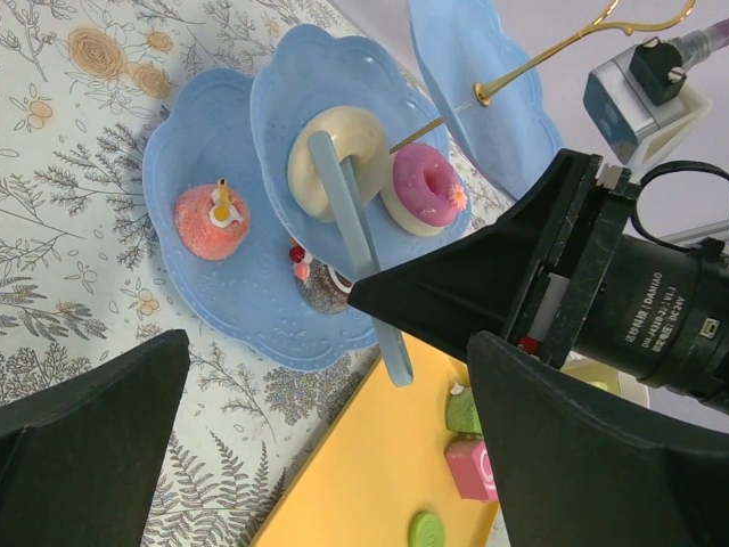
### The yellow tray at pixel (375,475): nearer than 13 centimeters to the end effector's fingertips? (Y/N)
N

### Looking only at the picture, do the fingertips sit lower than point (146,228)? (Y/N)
Y

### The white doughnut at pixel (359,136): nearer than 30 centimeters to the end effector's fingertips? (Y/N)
Y

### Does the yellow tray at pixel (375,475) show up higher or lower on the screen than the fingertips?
lower

